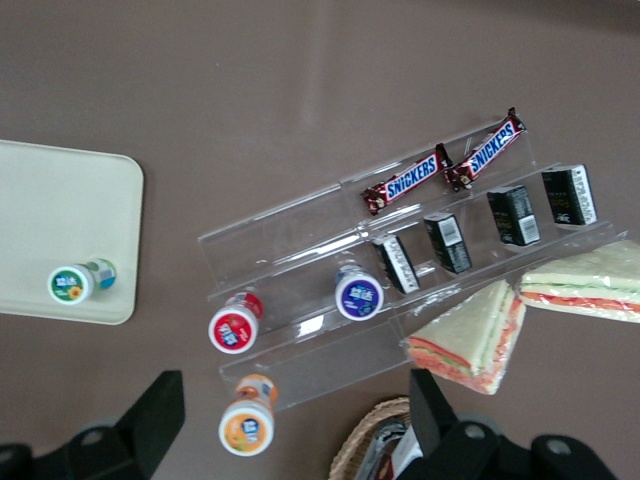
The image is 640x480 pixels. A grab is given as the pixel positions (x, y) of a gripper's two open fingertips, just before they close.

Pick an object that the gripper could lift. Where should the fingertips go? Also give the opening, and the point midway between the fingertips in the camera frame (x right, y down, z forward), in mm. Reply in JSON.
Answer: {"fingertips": [[72, 257], [91, 304]], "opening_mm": 73, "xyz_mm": [-348, 58, 549]}

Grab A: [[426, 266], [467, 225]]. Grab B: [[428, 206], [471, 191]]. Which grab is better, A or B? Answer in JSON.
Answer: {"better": "A", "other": "slips"}

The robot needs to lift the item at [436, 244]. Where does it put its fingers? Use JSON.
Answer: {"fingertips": [[422, 255], [469, 229]]}

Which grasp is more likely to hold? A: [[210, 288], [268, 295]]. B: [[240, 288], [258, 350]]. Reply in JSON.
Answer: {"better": "B", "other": "slips"}

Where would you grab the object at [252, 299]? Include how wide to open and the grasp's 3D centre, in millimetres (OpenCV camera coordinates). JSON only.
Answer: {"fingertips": [[210, 306], [264, 338]], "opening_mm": 77, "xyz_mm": [-107, 102, 477]}

